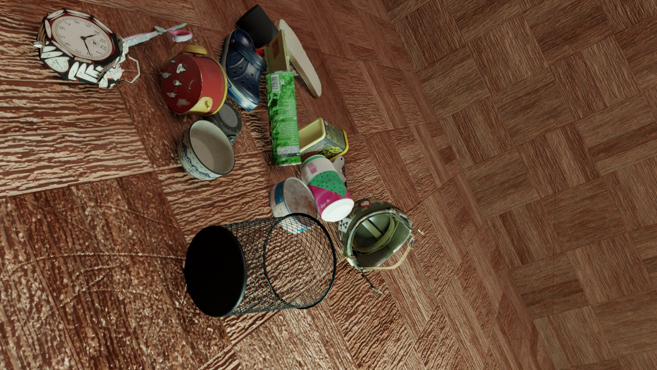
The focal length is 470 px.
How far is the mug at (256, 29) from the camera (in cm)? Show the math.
Edges: (245, 13), (269, 42)
Real size across the view: about 10.6 cm
Size in the image = sqrt((269 - 245)^2 + (42 - 13)^2) = 38 px
Depth = focal length * real size / size in the image = 470 * 10.6 / 38 = 131.1 cm
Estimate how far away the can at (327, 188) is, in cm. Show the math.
Edges: (318, 154), (335, 222)
Real size across the view: about 17.7 cm
Size in the image = sqrt((335 - 318)^2 + (222 - 154)^2) = 70 px
Depth = focal length * real size / size in the image = 470 * 17.7 / 70 = 118.8 cm
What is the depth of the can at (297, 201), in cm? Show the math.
Edges: (281, 181), (305, 230)
Real size across the view: about 12.7 cm
Size in the image = sqrt((305 - 281)^2 + (230 - 181)^2) = 55 px
Depth = focal length * real size / size in the image = 470 * 12.7 / 55 = 108.5 cm
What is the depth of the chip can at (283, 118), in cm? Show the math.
Edges: (278, 71), (286, 165)
Real size across the view: about 22.6 cm
Size in the image = sqrt((286 - 278)^2 + (165 - 71)^2) = 94 px
Depth = focal length * real size / size in the image = 470 * 22.6 / 94 = 113.0 cm
